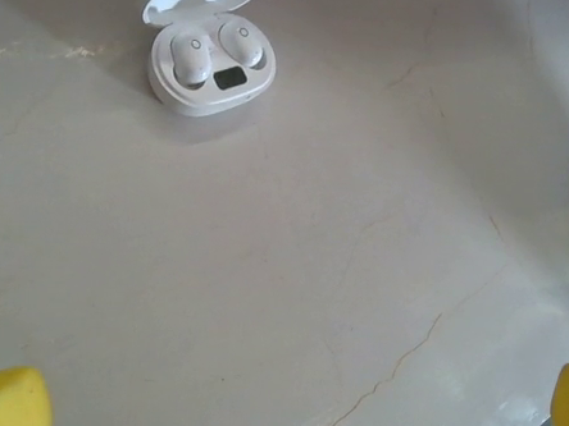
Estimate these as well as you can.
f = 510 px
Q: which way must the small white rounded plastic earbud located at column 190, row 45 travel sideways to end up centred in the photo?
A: right
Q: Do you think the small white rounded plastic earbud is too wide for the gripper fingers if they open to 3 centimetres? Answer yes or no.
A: no
